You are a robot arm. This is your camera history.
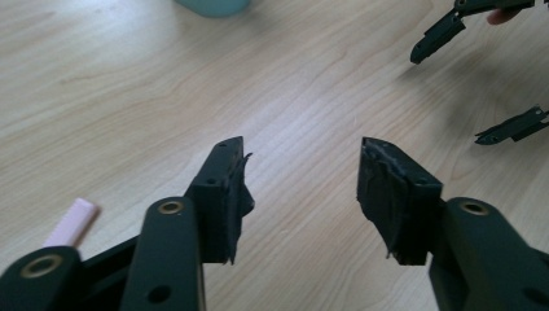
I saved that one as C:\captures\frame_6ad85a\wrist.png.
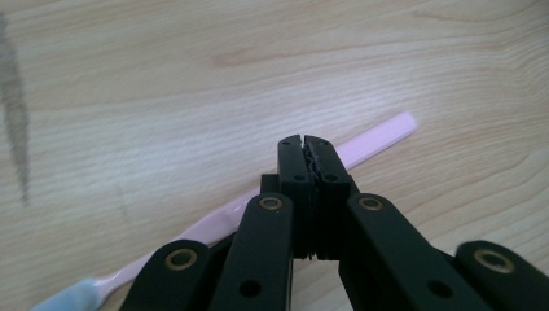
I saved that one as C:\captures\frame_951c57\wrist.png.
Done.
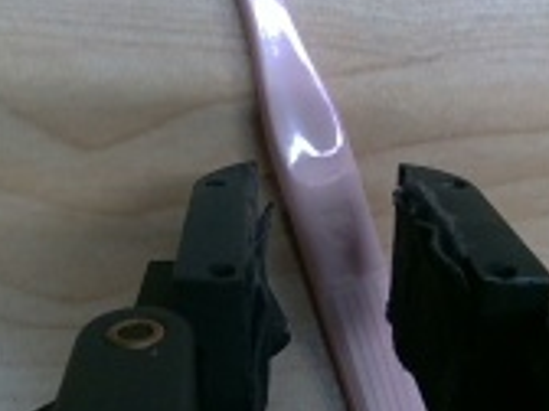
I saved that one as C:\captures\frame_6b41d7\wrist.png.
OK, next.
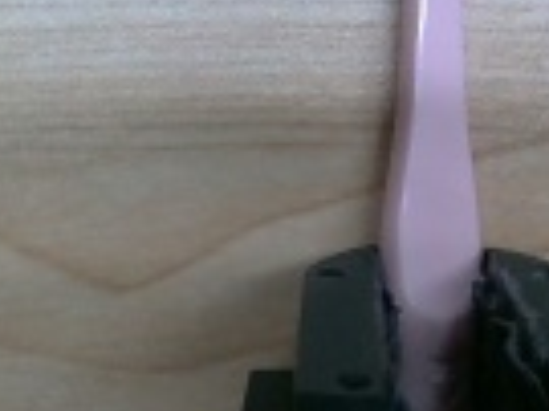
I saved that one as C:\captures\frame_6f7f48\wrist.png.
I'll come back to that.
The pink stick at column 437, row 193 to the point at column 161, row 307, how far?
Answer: 35 millimeters
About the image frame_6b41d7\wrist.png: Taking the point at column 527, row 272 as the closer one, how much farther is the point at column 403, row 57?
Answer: 43 millimeters
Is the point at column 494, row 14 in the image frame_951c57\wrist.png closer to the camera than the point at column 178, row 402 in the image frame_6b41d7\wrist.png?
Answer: nope
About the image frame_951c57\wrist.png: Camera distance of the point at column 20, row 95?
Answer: 119 millimeters
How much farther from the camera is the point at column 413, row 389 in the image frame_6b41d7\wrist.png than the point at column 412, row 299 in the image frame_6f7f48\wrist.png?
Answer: 20 millimeters
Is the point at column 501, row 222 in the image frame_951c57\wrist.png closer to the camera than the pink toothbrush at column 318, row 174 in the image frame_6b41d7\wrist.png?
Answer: nope
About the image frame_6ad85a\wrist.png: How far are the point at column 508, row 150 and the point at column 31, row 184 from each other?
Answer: 339 millimeters
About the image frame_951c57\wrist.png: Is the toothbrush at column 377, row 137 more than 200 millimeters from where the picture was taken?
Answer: nope
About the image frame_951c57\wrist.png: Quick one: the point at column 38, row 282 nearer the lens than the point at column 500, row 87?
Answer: yep
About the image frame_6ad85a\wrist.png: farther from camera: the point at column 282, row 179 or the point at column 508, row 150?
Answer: the point at column 508, row 150
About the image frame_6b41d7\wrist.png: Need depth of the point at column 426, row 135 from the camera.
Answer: 120 millimeters
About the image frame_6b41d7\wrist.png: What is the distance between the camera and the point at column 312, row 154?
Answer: 114 millimeters
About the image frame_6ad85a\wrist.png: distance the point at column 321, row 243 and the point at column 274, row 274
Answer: 34 millimeters
